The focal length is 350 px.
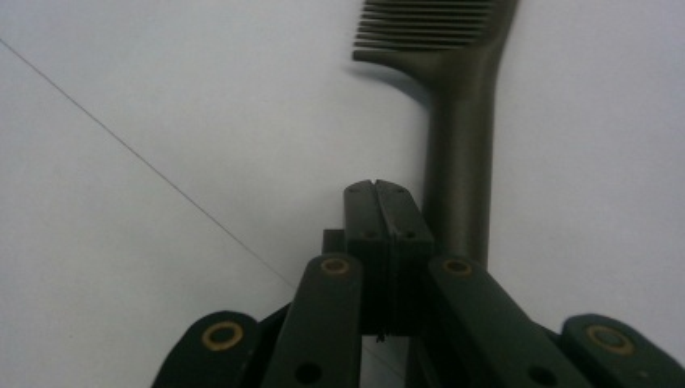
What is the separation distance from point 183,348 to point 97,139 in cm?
10.8

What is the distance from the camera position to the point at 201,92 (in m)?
0.126

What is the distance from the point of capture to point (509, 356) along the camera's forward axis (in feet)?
0.162

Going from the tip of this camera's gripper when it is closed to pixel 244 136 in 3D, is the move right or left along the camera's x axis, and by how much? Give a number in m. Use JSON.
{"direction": "left", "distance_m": 0.042}

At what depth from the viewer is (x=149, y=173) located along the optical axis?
12.4 centimetres

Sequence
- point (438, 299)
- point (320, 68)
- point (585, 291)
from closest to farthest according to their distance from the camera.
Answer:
point (438, 299), point (585, 291), point (320, 68)

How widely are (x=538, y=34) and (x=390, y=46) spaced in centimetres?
5.1

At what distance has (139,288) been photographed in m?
0.118

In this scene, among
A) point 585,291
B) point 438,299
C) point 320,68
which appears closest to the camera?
point 438,299

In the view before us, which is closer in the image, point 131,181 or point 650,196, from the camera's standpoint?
point 650,196

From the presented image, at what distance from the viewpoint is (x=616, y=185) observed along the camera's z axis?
0.104 metres

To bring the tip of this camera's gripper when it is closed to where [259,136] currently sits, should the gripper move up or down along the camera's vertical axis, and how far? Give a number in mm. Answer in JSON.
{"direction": "up", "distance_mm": 26}

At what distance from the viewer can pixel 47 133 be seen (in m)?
0.131

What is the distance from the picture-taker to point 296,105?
121 mm

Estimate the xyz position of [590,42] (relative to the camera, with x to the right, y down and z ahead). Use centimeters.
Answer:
(8.0, -4.8, 11.1)

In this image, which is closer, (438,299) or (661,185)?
(438,299)

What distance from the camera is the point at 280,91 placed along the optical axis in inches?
4.81

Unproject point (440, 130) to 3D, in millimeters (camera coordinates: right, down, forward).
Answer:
(31, -20, 109)

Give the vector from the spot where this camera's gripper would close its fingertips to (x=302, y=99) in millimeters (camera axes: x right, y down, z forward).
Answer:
(-22, -39, 8)

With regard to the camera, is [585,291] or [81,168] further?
[81,168]

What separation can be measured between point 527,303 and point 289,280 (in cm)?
7.2

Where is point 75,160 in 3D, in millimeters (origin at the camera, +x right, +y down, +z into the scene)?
(-98, -12, 128)

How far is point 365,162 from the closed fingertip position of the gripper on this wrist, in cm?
1.7

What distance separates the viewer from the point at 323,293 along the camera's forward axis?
64mm

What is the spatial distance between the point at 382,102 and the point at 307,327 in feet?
0.270

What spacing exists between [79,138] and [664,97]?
19.7 cm

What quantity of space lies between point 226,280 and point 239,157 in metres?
0.041
